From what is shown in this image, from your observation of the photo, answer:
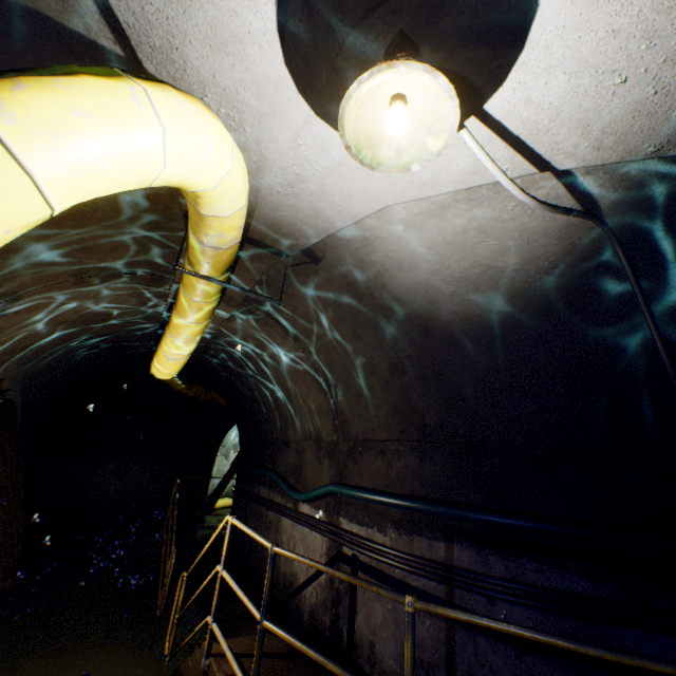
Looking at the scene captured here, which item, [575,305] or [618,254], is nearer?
[618,254]

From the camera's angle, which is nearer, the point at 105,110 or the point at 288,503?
the point at 105,110

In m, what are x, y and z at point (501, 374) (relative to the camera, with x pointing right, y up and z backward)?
(1.50, -0.34, -3.12)

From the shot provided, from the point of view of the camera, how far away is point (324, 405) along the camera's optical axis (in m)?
5.00

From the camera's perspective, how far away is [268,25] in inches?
60.7

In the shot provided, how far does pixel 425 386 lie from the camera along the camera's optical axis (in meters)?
3.53

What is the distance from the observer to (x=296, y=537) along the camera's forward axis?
530cm

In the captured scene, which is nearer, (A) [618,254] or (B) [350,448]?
(A) [618,254]

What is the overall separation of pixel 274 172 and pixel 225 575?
12.7ft

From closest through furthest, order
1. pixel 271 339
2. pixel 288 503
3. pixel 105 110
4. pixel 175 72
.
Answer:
1. pixel 105 110
2. pixel 175 72
3. pixel 271 339
4. pixel 288 503

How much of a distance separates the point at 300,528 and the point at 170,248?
4407 millimetres

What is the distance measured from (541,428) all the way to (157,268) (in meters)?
4.32

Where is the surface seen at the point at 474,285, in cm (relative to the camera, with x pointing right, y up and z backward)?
(118, 45, -293)

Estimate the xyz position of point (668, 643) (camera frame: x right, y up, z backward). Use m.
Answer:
(2.38, -2.21, -2.44)

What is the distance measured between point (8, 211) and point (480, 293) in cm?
295

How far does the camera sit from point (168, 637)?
4.82 metres

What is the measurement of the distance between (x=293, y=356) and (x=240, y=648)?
3.40 meters

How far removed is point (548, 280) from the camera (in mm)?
2711

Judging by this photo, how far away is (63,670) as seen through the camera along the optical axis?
4.48 m

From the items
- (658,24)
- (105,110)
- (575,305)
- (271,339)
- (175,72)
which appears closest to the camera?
(105,110)

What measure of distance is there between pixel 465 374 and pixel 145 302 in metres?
4.37

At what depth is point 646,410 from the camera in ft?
9.16

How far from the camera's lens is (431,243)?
281 cm
